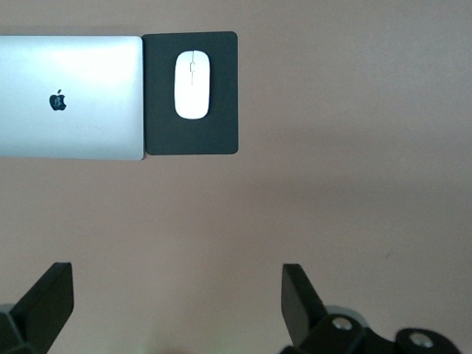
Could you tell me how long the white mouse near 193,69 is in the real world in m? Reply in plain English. Looks like 0.113 metres.
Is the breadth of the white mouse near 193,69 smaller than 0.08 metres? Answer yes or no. yes
